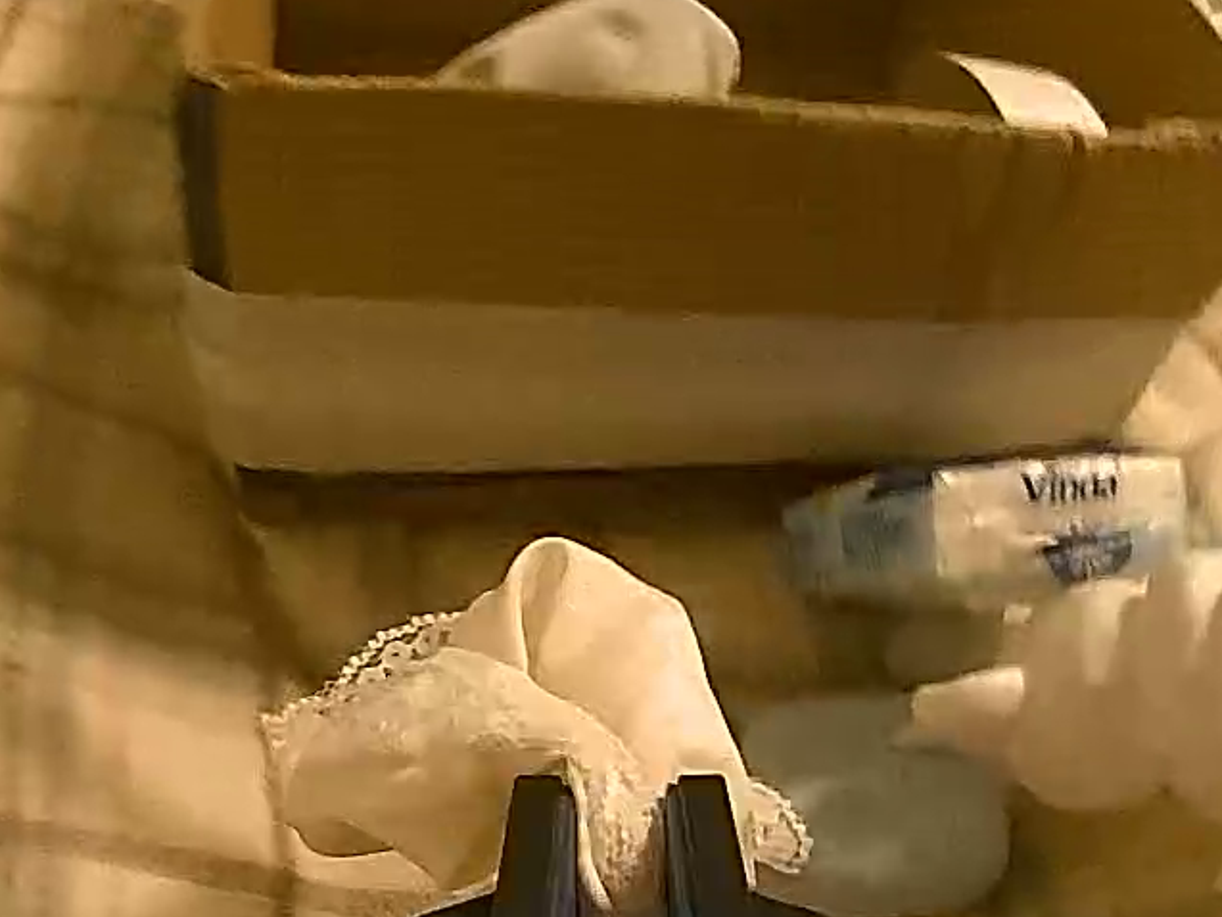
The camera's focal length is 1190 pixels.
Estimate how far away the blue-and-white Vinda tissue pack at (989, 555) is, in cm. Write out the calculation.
Real span ≈ 2.5 cm
Edge pixels: (980, 463), (995, 616)
Apparent span = sqrt((995 - 980)^2 + (616 - 463)^2) = 154 px
Distance = focal length * real span / apparent span = 1190 * 2.5 / 154 = 19.3 cm
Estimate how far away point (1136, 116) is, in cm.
25.6
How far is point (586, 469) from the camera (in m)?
0.252
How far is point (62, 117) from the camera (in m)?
0.277
